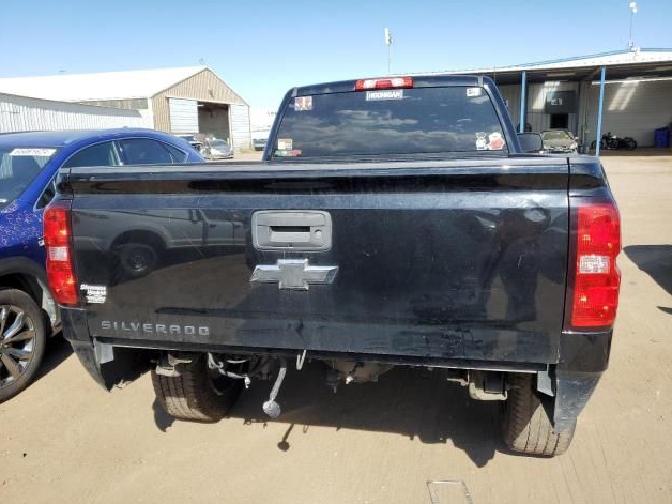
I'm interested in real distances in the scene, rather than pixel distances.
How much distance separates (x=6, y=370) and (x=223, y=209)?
278 cm

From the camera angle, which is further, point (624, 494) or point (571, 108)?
point (571, 108)

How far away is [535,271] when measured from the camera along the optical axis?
2.01m

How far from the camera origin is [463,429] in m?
3.28

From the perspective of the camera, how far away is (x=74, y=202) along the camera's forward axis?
8.06ft

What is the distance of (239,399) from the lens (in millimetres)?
3790

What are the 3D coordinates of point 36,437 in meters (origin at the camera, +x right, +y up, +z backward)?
(-1.92, -1.19, -3.39)

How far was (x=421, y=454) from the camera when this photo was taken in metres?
3.05

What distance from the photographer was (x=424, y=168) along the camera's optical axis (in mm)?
2087

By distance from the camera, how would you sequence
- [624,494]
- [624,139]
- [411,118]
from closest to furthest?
[624,494] → [411,118] → [624,139]

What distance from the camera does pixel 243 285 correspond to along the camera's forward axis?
91.2 inches

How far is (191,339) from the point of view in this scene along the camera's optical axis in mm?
2478

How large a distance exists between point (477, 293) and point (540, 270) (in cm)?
25

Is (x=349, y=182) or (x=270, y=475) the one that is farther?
(x=270, y=475)

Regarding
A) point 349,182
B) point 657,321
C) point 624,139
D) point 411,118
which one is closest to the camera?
point 349,182

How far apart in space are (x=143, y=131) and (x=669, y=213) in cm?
1044

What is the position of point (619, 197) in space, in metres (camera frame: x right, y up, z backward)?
(7.48, 1.44, -13.92)

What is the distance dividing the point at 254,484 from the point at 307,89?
2932mm

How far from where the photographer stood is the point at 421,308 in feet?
7.08

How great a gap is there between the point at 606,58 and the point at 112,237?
114ft

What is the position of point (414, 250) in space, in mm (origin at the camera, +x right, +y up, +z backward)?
(318, 4, -2132)

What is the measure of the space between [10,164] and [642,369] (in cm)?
546

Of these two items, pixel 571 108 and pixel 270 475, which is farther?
pixel 571 108
